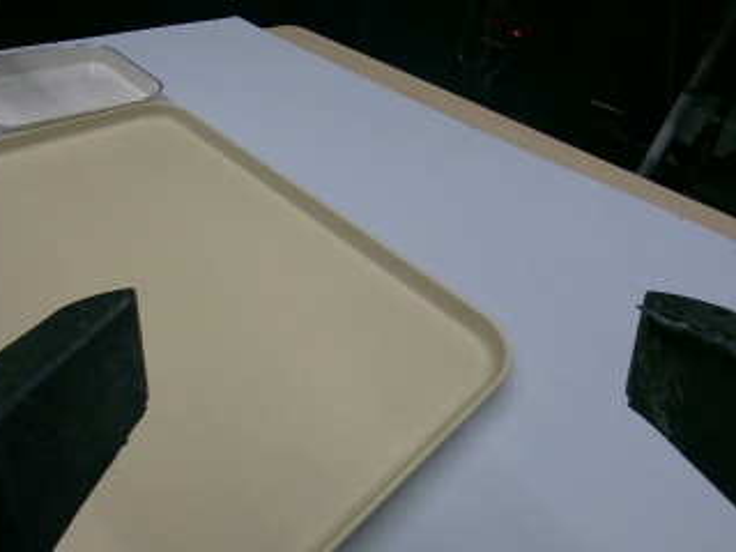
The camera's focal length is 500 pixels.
The camera's distance to the dish at (44, 81) comes out to 46.4 cm.
Between point (396, 417) and the tray at (201, 286), the object deeper in the scene is the tray at (201, 286).
The range from the camera to point (104, 47) is 50.9 cm.
Of point (612, 146) and point (433, 290), the shallower in depth is point (433, 290).
Between point (378, 401) and point (606, 217), the one that comes first in depth is point (378, 401).
From the viewpoint of this photo, point (707, 56) is 133.1 cm away.
